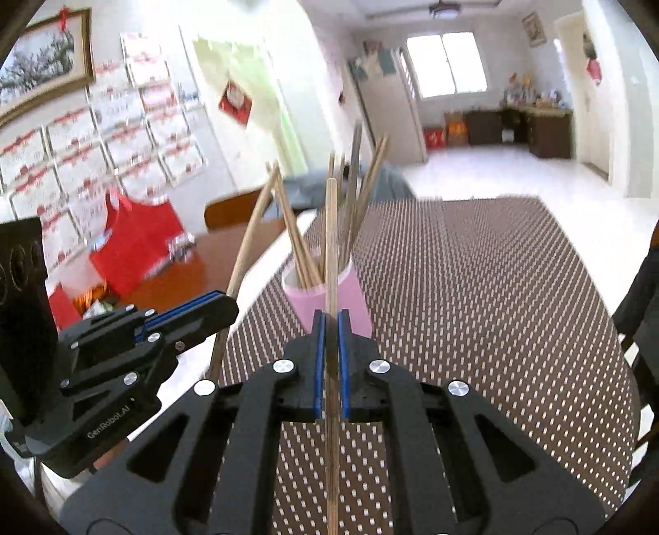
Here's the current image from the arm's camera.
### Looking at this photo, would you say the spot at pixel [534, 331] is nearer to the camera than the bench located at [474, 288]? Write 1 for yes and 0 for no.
1

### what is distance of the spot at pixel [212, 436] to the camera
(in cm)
Roughly 5.4 centimeters.

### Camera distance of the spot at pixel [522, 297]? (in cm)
Maybe 28.8 centimeters.

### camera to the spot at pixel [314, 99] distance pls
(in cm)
It's roughly 193.0 centimeters from the lens.

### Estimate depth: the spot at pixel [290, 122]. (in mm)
2080 millimeters or so.

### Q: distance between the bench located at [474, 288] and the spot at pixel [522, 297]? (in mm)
About 81 millimeters apart.

